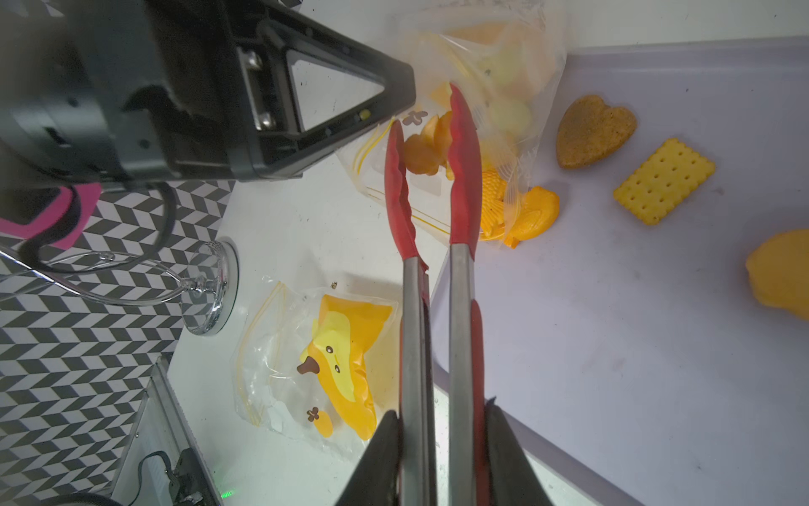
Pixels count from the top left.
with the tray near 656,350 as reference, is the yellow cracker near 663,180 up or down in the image Up.
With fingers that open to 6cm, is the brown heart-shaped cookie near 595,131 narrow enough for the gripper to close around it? Yes.
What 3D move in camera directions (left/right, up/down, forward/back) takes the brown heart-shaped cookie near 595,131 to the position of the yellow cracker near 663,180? 3.1cm right, then 3.8cm down, then 2.0cm back.
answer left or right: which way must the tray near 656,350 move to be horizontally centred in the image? Left.
